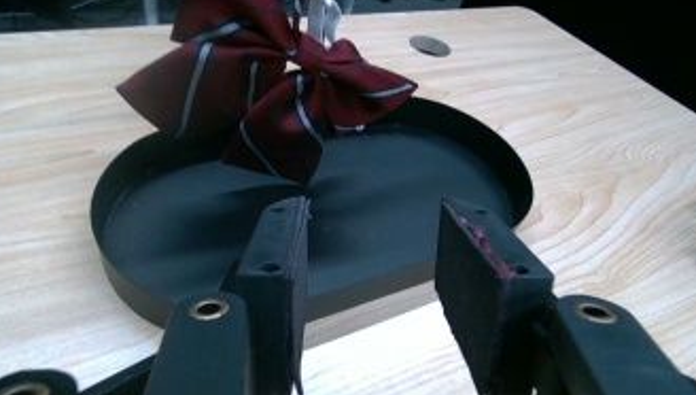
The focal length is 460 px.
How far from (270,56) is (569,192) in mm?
282

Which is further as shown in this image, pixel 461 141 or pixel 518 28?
pixel 518 28

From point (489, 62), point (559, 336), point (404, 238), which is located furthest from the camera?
point (489, 62)

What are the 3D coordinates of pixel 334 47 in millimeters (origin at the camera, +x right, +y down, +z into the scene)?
(-8, -80, 249)

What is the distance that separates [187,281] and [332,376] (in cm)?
9.6

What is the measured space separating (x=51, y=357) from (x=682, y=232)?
1.483 ft

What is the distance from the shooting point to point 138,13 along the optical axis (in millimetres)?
1756

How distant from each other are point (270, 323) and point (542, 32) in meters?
0.675

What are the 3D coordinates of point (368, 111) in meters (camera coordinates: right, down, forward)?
(0.012, -0.051, 0.277)

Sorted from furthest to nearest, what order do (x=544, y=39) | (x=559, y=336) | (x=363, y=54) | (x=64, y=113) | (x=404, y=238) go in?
(x=544, y=39)
(x=363, y=54)
(x=64, y=113)
(x=404, y=238)
(x=559, y=336)

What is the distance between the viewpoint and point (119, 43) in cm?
41.8

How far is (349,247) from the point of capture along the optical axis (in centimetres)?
29.8

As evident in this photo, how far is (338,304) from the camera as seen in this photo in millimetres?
256

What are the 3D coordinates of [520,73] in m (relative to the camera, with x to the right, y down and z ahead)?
(0.197, -0.142, 0.539)

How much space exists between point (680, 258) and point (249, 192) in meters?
0.330

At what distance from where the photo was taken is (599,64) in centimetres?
60.3

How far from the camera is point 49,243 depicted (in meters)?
0.256

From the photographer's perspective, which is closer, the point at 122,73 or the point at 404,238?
the point at 404,238

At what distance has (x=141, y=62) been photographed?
40.3 cm

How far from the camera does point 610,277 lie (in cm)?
32.9

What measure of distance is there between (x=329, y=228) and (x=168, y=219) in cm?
10.3

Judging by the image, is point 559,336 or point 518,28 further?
point 518,28

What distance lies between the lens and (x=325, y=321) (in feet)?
0.846
